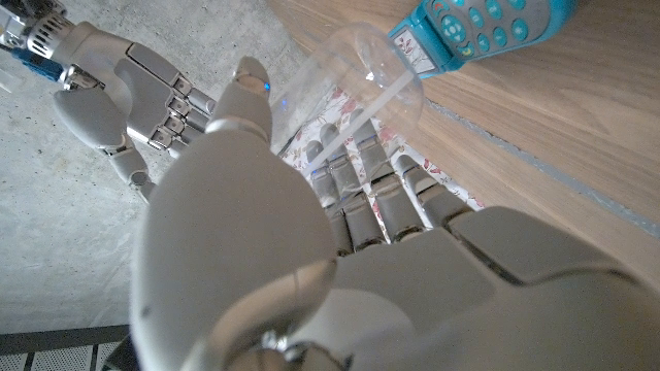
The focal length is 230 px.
The spot at pixel (110,179) sits 775 millimeters from the camera.
The distance between the lens and the spot at pixel (169,35) is 628 millimeters.
Relative to the camera, the spot at pixel (72,264) sits at a depth of 890 millimeters.
The spot at pixel (370,96) sits 114 millimeters from the camera.
Measured from the camera, the spot at pixel (156,82) is 252 millimeters away.
